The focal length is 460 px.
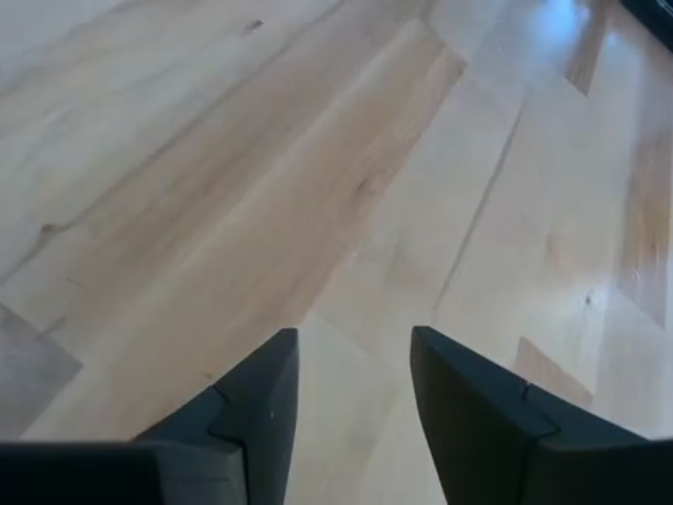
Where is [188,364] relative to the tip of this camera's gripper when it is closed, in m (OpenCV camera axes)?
(-0.050, 0.013, 0.025)

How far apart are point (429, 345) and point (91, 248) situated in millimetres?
104

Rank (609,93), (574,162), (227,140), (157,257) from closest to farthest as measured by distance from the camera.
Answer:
(157,257) → (227,140) → (574,162) → (609,93)

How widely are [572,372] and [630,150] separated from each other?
0.688ft

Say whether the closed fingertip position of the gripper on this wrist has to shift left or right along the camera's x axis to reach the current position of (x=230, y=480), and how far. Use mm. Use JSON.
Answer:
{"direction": "left", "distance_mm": 17}

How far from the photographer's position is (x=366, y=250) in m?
0.184

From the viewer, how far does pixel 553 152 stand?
28.5 cm

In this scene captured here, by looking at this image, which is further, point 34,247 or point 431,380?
point 34,247

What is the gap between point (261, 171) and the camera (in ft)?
0.579

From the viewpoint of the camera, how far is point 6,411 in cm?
10.9

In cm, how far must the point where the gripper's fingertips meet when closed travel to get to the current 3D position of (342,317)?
5.7

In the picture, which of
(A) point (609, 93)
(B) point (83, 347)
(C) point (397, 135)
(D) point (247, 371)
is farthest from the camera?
(A) point (609, 93)

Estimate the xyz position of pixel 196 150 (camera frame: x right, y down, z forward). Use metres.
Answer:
(-0.052, -0.038, 0.167)

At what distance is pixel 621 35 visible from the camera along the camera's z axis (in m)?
0.433

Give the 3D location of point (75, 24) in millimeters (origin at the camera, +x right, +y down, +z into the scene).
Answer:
(-97, -85, 164)

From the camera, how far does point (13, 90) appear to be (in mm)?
143

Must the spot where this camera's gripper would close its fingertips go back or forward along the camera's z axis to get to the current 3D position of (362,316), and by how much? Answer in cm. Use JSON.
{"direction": "forward", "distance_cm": 6.1}

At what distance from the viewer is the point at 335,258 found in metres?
0.176

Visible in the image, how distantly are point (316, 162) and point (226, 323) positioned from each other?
0.081 metres

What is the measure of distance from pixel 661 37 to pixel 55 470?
0.613 m

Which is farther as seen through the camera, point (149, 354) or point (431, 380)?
point (149, 354)

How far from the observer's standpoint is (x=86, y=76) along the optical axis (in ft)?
0.517

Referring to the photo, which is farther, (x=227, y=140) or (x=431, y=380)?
(x=227, y=140)

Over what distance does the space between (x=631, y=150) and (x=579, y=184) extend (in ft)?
0.303

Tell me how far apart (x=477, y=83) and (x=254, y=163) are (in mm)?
169

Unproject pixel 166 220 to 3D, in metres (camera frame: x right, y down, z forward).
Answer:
(-0.057, -0.011, 0.150)

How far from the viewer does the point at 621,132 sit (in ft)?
1.131
